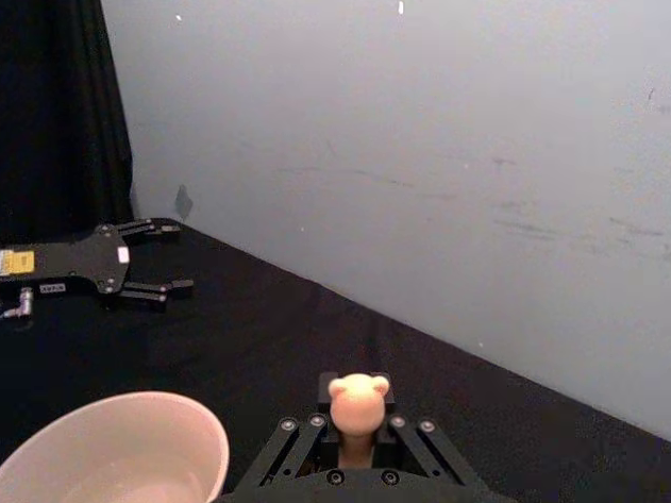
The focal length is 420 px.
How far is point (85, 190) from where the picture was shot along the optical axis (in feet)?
3.00

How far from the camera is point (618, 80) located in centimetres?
33.1

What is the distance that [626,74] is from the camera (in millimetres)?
327

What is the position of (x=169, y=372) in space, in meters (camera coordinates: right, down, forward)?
(-0.172, 0.126, 0.431)

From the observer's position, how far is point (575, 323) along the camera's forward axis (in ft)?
1.32

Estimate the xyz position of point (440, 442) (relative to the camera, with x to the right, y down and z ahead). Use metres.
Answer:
(0.032, 0.057, 0.125)

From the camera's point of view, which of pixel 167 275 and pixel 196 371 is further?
pixel 167 275

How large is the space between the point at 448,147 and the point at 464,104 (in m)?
0.04

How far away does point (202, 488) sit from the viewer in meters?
0.28

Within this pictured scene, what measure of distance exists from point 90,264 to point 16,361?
180 mm

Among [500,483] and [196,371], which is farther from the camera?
[196,371]

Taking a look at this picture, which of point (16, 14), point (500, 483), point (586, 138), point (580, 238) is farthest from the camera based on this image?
point (16, 14)

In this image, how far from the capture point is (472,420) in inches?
15.13

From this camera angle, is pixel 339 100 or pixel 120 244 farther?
pixel 339 100

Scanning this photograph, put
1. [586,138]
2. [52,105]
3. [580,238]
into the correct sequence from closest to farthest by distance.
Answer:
[586,138], [580,238], [52,105]

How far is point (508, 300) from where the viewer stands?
1.454 ft

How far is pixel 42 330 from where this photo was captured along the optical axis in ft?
1.61

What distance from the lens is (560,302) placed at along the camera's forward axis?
0.41 meters

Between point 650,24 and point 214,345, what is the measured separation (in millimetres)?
493

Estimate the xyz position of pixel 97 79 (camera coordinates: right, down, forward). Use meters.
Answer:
(-0.489, -0.354, 0.849)

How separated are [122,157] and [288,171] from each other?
0.51m

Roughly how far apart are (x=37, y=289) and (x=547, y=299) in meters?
0.46

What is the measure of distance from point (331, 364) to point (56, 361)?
11.47 inches
